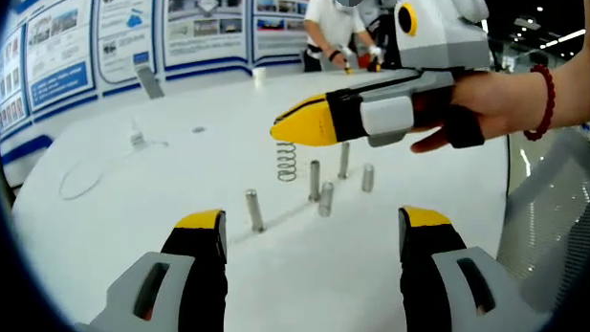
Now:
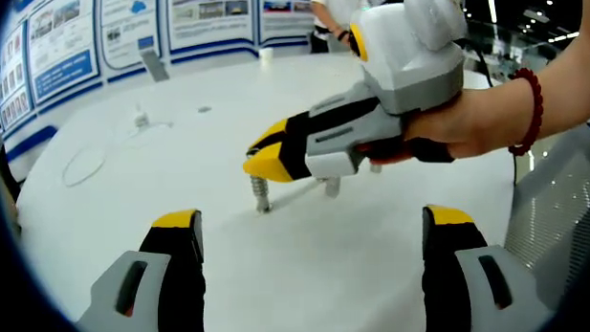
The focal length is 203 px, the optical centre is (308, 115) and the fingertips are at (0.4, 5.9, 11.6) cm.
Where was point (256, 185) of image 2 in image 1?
[251, 205]
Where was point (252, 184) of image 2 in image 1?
[247, 203]
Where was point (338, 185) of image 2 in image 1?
[330, 206]
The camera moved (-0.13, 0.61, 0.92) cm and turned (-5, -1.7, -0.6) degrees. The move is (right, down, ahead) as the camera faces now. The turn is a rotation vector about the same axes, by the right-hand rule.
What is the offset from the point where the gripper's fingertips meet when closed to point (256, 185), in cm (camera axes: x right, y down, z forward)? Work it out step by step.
In image 1: (251, 205)
Lens distortion: small
With the camera's turn undone = (251, 205) rotated by (5, 1.7, 0.6) degrees = (258, 183)
Shift in x = 258 - 256 = 2 px, too small to triangulate
Depth ≈ 18.1 cm
Right of the camera ≈ -4.9 cm
Down from the camera ≈ 6.6 cm
Offset = (right, down, depth) - fingertips = (-4.9, 6.6, 18.1) - (0.4, 5.9, 11.6) = (-5.3, 0.7, 6.5) cm
Between the fingers? no
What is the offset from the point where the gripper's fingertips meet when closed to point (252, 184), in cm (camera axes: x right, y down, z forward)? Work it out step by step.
In image 1: (247, 203)
Lens distortion: small
With the camera's turn undone = (247, 203) rotated by (5, 1.7, 0.6) degrees = (255, 181)
Shift in x = 255 - 252 = 3 px, too small to triangulate
Depth ≈ 18.2 cm
Right of the camera ≈ -5.4 cm
Down from the camera ≈ 6.6 cm
Offset = (right, down, depth) - fingertips = (-5.4, 6.6, 18.2) - (0.4, 5.9, 11.6) = (-5.8, 0.7, 6.6) cm
Between the fingers? no
